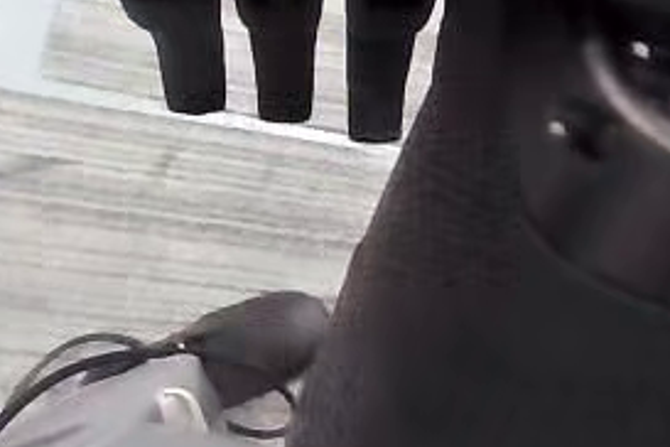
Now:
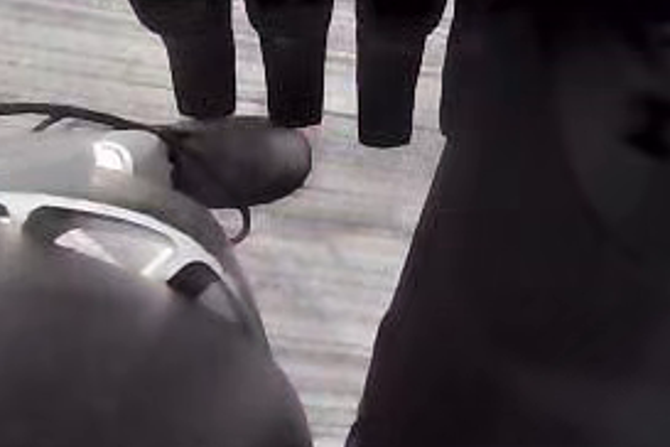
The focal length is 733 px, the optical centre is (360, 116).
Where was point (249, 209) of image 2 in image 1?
on the gripper
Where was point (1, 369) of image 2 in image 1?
out of view
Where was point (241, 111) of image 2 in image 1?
on the gripper
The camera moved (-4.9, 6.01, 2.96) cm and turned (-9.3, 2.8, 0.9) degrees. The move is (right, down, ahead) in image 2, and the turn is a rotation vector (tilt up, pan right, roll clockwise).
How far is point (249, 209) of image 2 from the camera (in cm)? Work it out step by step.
Same point in image 1: it moves with the camera, so can't triangulate
Estimated depth ≈ 6.5 cm
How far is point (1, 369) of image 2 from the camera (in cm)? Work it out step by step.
Same point in image 1: out of view, so can't triangulate
Estimated depth ≈ 5.3 cm
